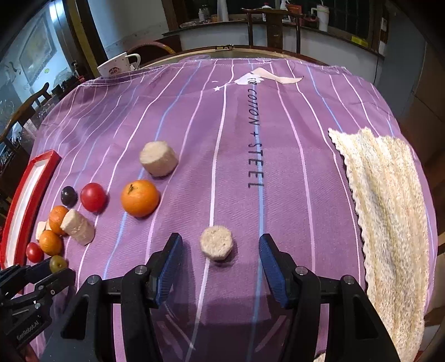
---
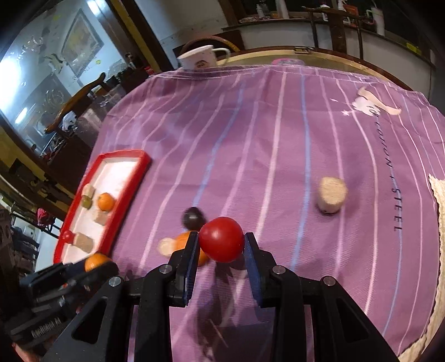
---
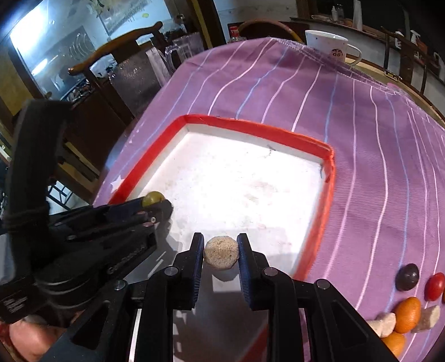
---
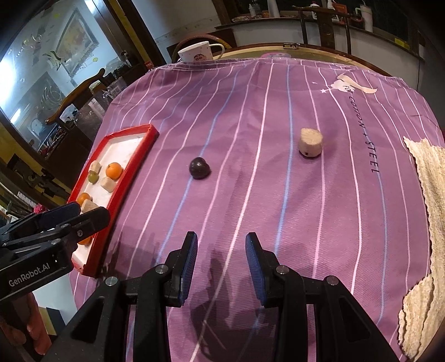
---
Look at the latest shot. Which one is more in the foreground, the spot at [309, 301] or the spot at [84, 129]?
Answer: spot at [309, 301]
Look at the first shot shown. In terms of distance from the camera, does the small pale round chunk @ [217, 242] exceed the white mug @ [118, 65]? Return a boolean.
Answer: False
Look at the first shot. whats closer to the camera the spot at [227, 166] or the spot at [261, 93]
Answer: spot at [227, 166]
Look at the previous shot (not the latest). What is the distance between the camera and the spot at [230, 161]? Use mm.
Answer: 198
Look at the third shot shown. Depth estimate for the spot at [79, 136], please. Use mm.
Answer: 775
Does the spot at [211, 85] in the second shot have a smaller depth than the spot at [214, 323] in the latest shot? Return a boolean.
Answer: False
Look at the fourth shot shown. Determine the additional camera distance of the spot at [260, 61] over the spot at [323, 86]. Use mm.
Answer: 99
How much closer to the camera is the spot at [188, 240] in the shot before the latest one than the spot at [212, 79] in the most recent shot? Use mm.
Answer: 240
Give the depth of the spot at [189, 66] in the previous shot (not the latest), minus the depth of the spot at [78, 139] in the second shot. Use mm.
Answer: -293
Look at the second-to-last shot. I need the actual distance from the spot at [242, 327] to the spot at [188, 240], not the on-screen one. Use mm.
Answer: 94
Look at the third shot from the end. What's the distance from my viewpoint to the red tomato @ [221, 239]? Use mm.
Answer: 106
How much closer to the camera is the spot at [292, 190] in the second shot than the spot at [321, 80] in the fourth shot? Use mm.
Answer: 98
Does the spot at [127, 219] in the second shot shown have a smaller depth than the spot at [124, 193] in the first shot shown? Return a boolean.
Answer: False
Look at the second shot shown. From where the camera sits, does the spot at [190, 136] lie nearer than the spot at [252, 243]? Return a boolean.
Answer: False
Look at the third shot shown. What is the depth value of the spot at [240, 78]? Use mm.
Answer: 275
